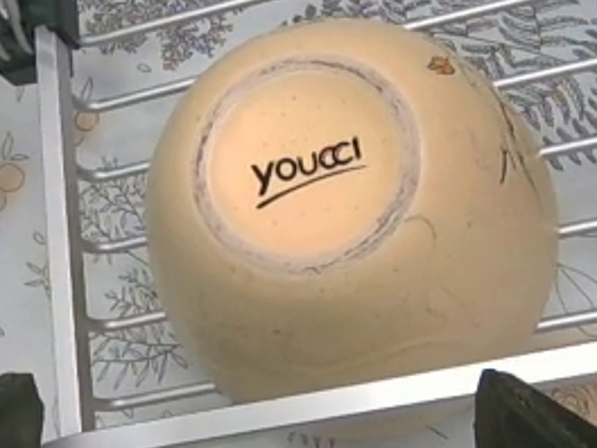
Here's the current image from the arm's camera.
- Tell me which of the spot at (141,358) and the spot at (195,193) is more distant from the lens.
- The spot at (141,358)
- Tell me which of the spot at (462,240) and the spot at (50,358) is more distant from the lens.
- The spot at (50,358)
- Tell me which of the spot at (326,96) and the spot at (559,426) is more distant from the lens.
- The spot at (326,96)
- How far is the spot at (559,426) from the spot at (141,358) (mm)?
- 206 mm
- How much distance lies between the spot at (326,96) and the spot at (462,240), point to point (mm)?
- 42 mm
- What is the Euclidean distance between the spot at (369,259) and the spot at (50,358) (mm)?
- 166 mm
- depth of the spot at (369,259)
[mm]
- 181 mm
